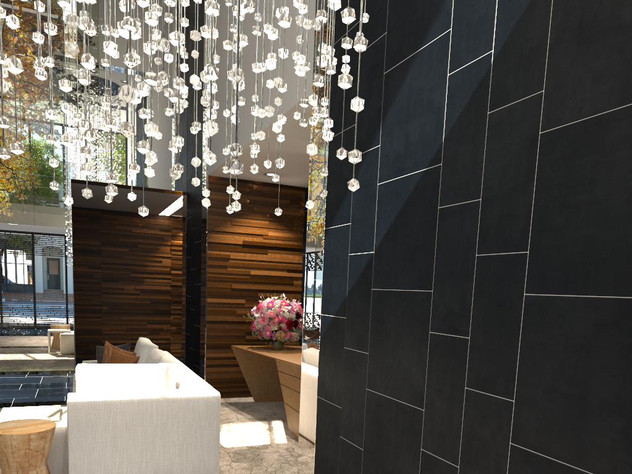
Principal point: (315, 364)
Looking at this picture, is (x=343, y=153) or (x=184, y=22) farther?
(x=184, y=22)

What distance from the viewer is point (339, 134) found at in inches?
128

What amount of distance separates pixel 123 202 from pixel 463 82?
8.00 m

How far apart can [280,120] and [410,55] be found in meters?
0.73

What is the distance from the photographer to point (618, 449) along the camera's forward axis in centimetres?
161

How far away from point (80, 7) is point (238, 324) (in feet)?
13.3

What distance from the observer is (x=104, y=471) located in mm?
3658

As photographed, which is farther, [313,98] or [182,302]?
[182,302]

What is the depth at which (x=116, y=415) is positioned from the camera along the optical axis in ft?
11.9

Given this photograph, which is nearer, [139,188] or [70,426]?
[70,426]

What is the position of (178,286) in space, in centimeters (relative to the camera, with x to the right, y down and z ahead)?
(-277, -159, 1074)

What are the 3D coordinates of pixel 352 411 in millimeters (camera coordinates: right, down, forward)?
(215, 281, 3169)

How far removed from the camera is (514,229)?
197cm

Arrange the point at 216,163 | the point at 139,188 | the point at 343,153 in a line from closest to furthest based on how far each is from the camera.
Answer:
the point at 343,153 → the point at 216,163 → the point at 139,188

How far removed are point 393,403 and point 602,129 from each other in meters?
1.52

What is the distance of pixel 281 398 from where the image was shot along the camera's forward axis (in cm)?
692

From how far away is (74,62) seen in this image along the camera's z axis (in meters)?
6.16

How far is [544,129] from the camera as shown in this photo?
6.03 feet

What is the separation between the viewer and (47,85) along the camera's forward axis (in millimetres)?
6081

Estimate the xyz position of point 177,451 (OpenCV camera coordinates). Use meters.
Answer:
(-1.00, 0.63, 3.85)

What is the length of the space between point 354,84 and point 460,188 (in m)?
1.27

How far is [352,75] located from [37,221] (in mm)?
5539

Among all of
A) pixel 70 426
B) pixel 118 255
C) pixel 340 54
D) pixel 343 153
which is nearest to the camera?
pixel 343 153
